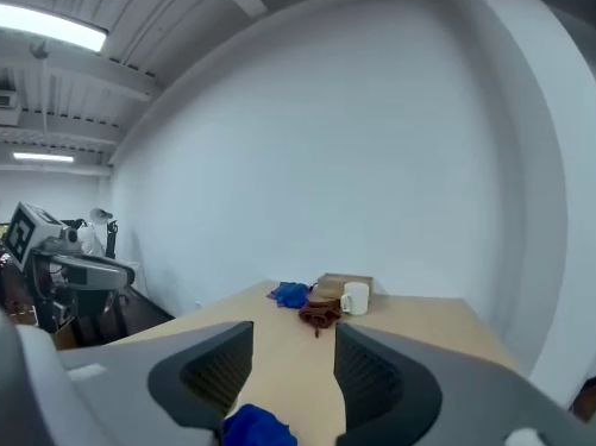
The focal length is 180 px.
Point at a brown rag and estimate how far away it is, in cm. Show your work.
Pixel: (322, 314)
Opposite edges: (308, 324), (335, 300)
Span in the image = √((335 - 308)² + (324 - 300)²) = 36 px
Real span ≈ 11.4 cm
Distance = focal length × real span / span in the image = 180 × 11.4 / 36 = 57.0 cm
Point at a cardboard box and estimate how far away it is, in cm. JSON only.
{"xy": [331, 284], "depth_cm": 73.8}
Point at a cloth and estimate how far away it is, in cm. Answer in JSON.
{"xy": [292, 295], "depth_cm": 69.4}
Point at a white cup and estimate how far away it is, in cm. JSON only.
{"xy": [355, 299], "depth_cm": 57.7}
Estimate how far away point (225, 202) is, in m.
1.158
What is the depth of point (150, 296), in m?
2.117
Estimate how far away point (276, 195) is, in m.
0.954
